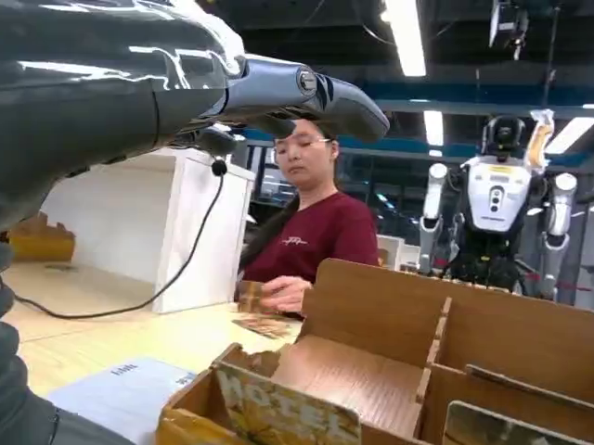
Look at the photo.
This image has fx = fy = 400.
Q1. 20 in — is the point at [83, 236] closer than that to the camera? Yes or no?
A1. no

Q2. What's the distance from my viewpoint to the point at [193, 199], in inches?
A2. 23.4 in

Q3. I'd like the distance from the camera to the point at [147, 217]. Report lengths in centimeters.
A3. 79.6 cm

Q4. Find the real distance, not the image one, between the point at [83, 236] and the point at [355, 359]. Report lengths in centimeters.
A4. 78.4 cm

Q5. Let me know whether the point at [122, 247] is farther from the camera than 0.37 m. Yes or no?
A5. yes

